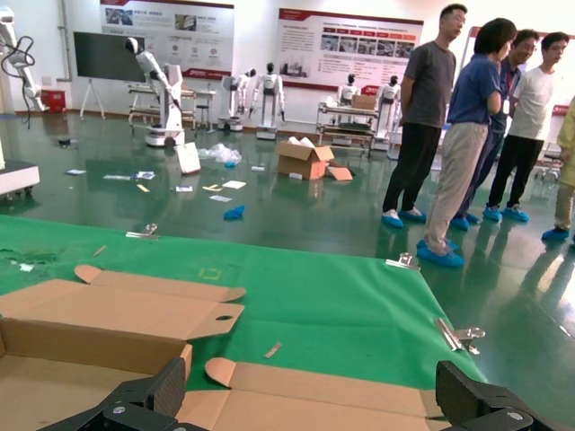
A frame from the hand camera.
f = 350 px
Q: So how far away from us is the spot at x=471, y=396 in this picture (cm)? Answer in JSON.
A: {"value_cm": 12.3}
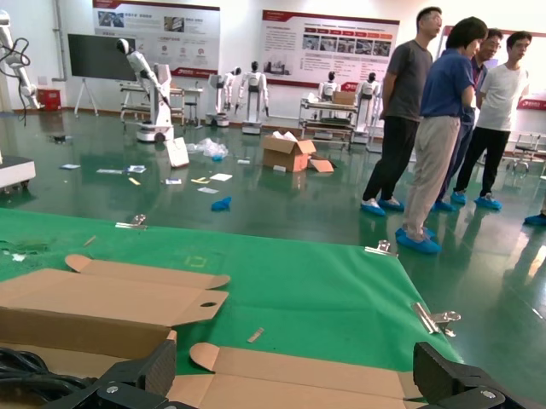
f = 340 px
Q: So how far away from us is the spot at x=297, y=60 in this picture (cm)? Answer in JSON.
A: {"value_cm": 608.2}
